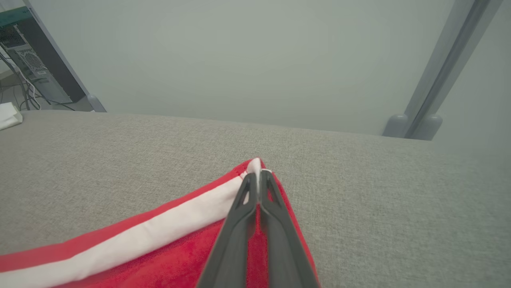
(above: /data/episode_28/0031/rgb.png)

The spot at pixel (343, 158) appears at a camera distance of 17.7 centimeters.
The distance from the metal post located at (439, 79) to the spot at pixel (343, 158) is 36.5 centimeters.
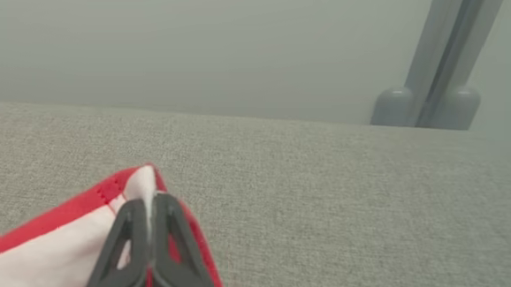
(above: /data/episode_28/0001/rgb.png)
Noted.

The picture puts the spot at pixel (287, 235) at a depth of 19.2 centimeters.
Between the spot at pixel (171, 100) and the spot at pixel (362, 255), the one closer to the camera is the spot at pixel (362, 255).
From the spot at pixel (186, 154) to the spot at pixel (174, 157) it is 0.7 centimeters.
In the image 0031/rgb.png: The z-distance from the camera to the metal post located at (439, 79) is 36.5 centimeters.
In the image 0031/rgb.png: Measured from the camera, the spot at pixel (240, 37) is 40.5 centimeters away.
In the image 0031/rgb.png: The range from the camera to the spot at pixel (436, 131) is 42.3 centimeters.
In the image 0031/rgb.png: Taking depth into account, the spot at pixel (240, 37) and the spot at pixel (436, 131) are 47.0 centimeters apart.
